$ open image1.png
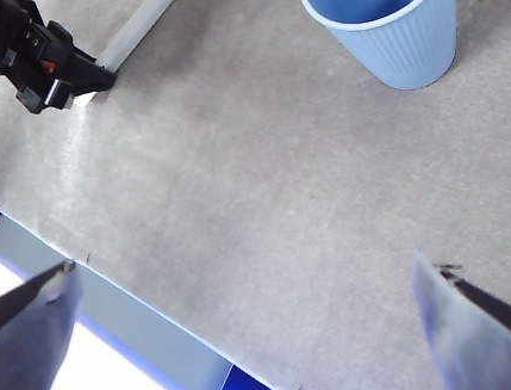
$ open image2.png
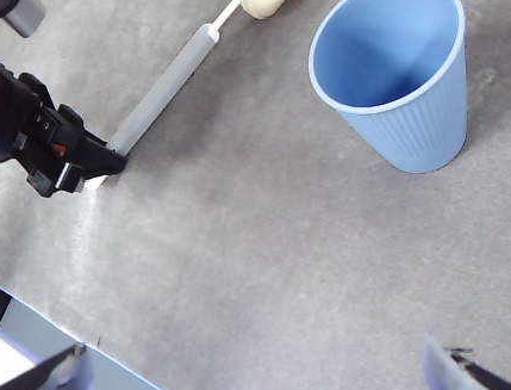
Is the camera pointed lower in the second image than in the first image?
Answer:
no
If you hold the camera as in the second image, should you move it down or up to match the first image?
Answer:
down
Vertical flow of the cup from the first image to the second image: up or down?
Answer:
down
